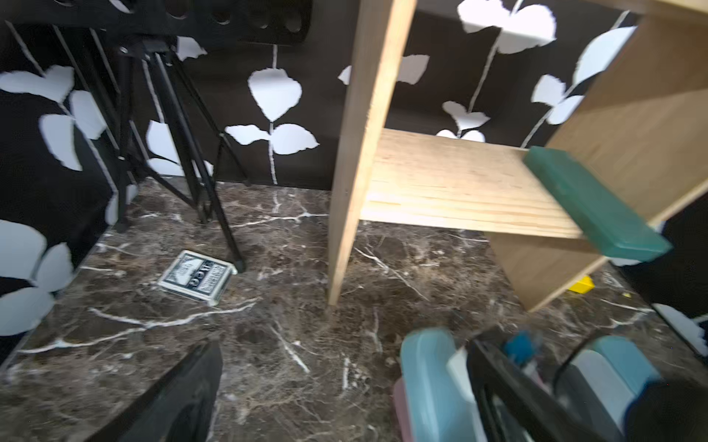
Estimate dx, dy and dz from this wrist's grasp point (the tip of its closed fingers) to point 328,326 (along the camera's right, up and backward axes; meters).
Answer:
(-0.031, -0.117, -0.302)

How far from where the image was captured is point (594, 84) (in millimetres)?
385

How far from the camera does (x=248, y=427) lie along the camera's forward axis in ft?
0.985

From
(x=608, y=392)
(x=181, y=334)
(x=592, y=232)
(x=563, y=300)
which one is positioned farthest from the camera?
(x=563, y=300)

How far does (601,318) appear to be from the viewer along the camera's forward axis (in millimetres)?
496

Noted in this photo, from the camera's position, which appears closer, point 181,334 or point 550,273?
point 181,334

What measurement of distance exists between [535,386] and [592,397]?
48.0cm

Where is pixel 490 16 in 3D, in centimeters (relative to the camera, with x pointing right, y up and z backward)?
(25.6, 33.1, -44.1)

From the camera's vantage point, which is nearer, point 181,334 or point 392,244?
point 181,334

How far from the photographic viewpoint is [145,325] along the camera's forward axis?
1.167ft

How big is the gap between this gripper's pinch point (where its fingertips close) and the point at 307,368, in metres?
0.306

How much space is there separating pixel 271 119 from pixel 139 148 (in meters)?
0.302

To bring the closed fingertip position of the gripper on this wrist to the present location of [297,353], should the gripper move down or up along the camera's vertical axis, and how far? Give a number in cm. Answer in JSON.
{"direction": "down", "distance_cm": 14.0}

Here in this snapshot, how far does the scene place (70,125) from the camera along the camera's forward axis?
0.413 m

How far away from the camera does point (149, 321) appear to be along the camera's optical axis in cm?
36.0

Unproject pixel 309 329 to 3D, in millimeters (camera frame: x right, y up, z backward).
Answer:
(-59, -169, -388)

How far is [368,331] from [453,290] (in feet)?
0.643

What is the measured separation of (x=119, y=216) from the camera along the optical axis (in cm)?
43.1

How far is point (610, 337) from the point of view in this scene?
45.0 centimetres

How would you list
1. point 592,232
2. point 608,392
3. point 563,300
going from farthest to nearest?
point 563,300, point 608,392, point 592,232

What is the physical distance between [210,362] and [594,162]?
52.7 centimetres

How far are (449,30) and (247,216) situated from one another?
0.514 m

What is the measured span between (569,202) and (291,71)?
48.8 cm

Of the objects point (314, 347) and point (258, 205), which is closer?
point (314, 347)

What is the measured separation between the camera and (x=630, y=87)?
1.116ft

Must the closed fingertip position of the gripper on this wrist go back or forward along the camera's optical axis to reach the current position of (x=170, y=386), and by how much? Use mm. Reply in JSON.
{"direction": "back", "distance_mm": 28}

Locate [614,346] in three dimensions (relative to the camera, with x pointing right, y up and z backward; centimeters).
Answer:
(47.1, -21.9, -43.8)
